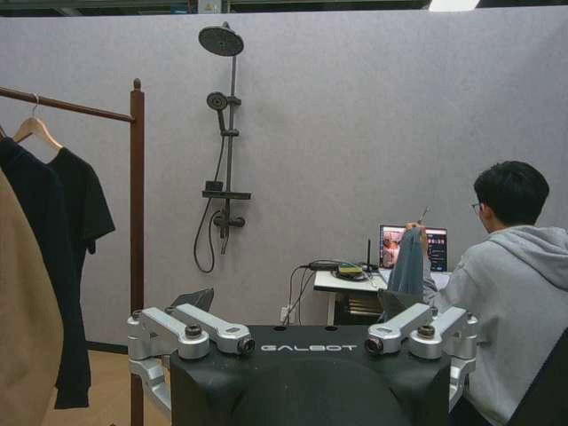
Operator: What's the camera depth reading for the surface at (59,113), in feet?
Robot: 7.6 feet
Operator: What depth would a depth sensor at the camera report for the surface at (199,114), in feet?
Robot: 7.1 feet
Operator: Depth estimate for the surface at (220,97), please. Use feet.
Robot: 6.3 feet
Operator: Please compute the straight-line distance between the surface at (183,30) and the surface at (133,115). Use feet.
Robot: 3.8 feet
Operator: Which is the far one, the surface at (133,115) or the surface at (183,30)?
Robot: the surface at (183,30)
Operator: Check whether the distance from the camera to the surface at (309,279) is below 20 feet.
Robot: yes
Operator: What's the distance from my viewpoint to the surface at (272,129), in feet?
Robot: 6.9 feet
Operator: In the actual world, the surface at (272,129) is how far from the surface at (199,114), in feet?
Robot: 1.6 feet
